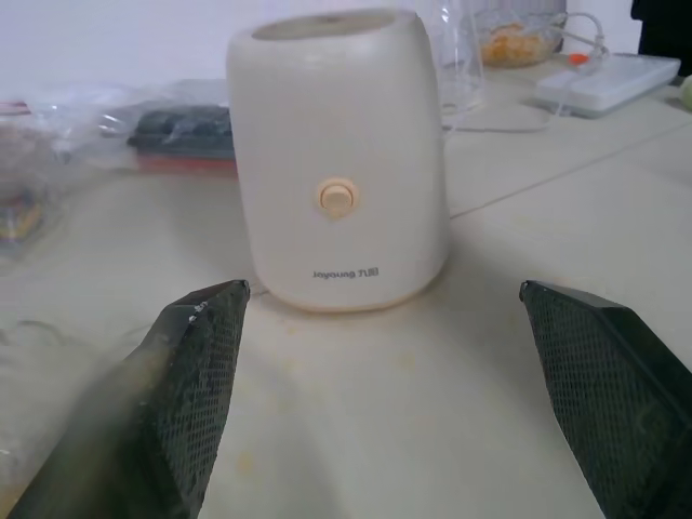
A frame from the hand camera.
depth of the small dish at (520,35)
(in centimetres) -> 65.7 cm
Answer this for the image: point (235,318) closer to the camera than point (390,357)? Yes or no? -> yes
Please report the distance between the lens and point (344,262). (in centimetres) -> 23.9 cm
From the camera, how far is point (568,96)? (in centimetres) -> 48.6 cm
Which one's nearer, point (54,119) or point (257,187)? -> point (257,187)
Looking at this photo, what's the depth of point (188,435)? (in centimetres) -> 6.4 cm
